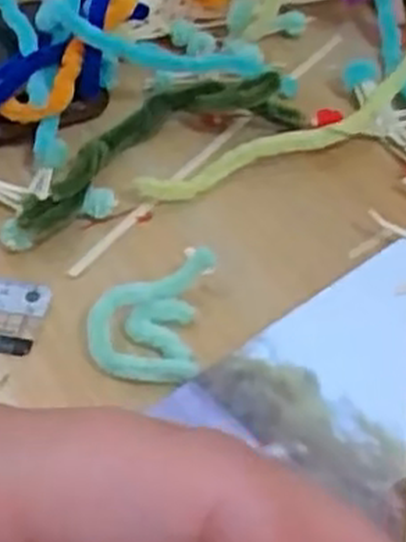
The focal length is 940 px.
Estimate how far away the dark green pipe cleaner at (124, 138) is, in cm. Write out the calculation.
Endpoints: (0, 236), (291, 104)
Real size ~ 11.7 cm
Size in pixels = sqrt((291 - 0)**2 + (236 - 104)**2) = 320 px
Distance from the camera = focal length * real size / size in pixels = 940 * 11.7 / 320 = 34.4 cm
